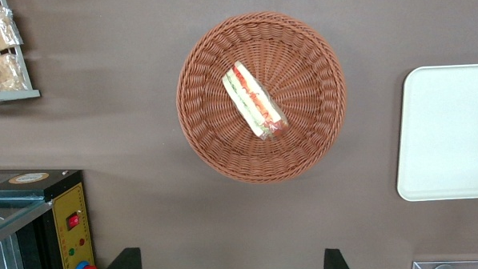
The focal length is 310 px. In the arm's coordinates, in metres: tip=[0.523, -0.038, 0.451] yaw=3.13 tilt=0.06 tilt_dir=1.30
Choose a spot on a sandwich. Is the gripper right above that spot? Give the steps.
Sandwich: at (254, 99)
Spot straight below the gripper: (254, 128)
Gap right in the picture ~ 0.002 m
Gap up in the picture ~ 0.061 m
Picture right, in the arm's axes = (cos(yaw), sin(yaw)) = (cos(3.13), sin(3.13)) = (-1.000, 0.012)
Picture up, in the arm's axes = (-sin(yaw), cos(yaw)) = (-0.012, -1.000)
Move = gap right * picture right + gap up * picture up = 0.002 * (-1.000, 0.012) + 0.061 * (-0.012, -1.000) = (-0.003, -0.061) m
New position = tip + move = (0.523, -0.038) + (-0.003, -0.061) = (0.520, -0.099) m
Distance to move = sqrt((-0.003)**2 + (-0.061)**2) = 0.061 m
Lined up (within 0.02 m)? 0.061 >= 0.02, so no
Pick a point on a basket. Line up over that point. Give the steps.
Basket: at (312, 54)
Spot straight below the gripper: (254, 128)
Gap right in the picture ~ 0.102 m
Gap up in the picture ~ 0.135 m
Picture right, in the arm's axes = (cos(yaw), sin(yaw)) = (cos(3.13), sin(3.13)) = (-1.000, 0.012)
Picture up, in the arm's axes = (-sin(yaw), cos(yaw)) = (-0.012, -1.000)
Move = gap right * picture right + gap up * picture up = 0.102 * (-1.000, 0.012) + 0.135 * (-0.012, -1.000) = (-0.104, -0.134) m
New position = tip + move = (0.523, -0.038) + (-0.104, -0.134) = (0.419, -0.172) m
Distance to move = sqrt((-0.104)**2 + (-0.134)**2) = 0.170 m
Lined up already (within 0.02 m)? 0.170 >= 0.02, so no
